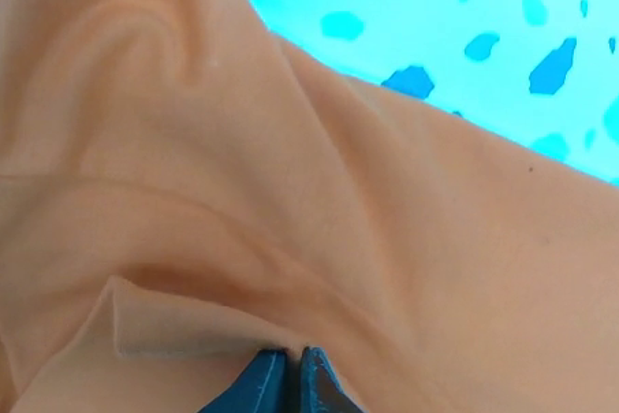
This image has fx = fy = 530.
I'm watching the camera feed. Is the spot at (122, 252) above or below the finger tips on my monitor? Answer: above
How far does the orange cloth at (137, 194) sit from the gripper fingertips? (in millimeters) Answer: 63 millimeters
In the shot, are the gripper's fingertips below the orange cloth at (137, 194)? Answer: yes
